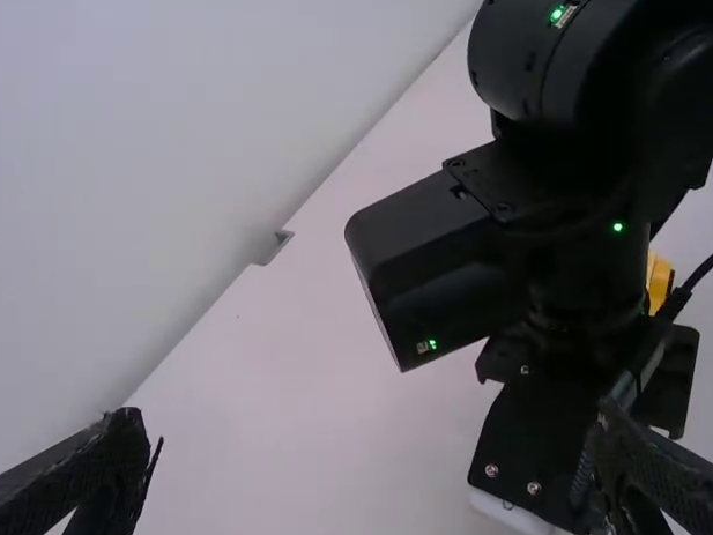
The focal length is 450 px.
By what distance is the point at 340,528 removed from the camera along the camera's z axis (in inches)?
12.90

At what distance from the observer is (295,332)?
0.484 m

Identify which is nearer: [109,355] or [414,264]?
[414,264]

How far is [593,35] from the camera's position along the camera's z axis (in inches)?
4.76

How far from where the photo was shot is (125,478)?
8.8 centimetres

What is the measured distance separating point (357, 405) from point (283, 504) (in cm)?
9.8

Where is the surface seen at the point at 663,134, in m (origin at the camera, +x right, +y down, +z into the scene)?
(0.087, -0.038, 0.125)

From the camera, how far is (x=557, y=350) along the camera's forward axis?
8.26 inches

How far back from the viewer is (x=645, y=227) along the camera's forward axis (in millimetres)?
168

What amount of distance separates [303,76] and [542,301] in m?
0.561

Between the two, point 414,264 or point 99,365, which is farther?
point 99,365

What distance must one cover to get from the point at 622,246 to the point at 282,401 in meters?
0.337

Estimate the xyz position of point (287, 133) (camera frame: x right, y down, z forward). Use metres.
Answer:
(-0.099, -0.191, 0.646)

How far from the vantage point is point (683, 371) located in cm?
21.5

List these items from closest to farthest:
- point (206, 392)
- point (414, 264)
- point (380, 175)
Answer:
point (414, 264), point (206, 392), point (380, 175)

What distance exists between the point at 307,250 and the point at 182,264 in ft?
0.505

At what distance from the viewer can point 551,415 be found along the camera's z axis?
207 millimetres

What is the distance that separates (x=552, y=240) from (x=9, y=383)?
498 mm

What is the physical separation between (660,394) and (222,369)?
40.0cm

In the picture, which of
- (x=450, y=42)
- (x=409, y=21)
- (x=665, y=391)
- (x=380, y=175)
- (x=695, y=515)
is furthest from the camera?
(x=450, y=42)

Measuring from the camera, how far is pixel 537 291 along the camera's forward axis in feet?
0.628

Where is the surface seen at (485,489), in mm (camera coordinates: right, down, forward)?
(58, 99, 197)

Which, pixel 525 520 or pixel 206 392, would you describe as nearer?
pixel 525 520
